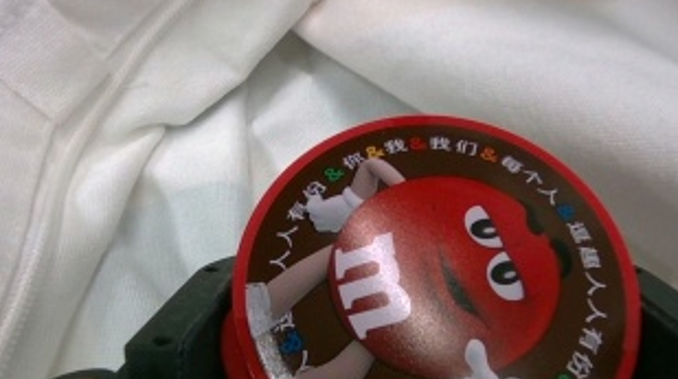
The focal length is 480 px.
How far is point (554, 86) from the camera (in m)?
0.112
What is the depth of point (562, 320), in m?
0.071
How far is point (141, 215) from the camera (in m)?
0.144
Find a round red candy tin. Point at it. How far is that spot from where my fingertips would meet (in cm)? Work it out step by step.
Where the fingertips would meet: at (413, 290), depth ~ 11.2 cm
Round red candy tin: at (433, 318), depth ~ 7.0 cm
Ahead = object depth - fingertip depth = 7.0 - 11.2 = -4.2 cm
Right of the fingertips ~ 0.0 cm
Down from the fingertips ~ 0.1 cm
Distance = sqrt(ahead**2 + right**2 + down**2) = sqrt((-4.2)**2 + 0.0**2 + 0.1**2) = 4.2 cm
